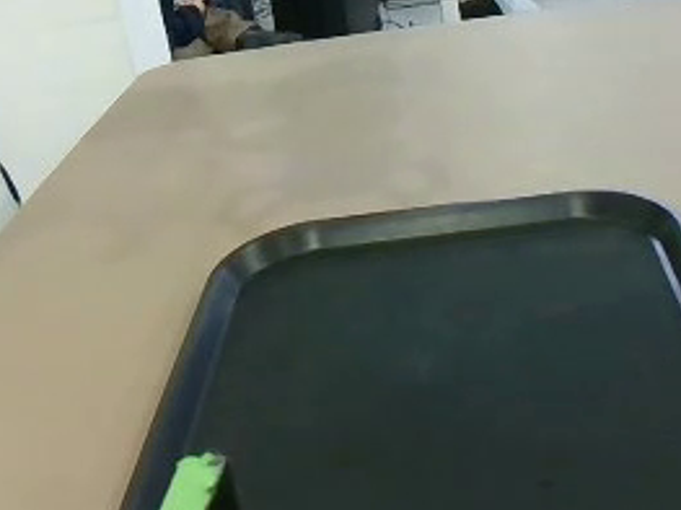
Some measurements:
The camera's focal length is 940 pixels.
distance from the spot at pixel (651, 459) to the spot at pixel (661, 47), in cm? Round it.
51 centimetres.
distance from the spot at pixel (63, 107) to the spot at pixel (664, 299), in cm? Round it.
174 centimetres.
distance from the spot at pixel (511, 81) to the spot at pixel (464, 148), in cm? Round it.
14 centimetres.
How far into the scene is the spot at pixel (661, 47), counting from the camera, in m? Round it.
0.75 metres.
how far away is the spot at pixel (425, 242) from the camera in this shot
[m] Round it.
0.52 metres.
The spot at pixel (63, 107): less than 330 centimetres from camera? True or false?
True.
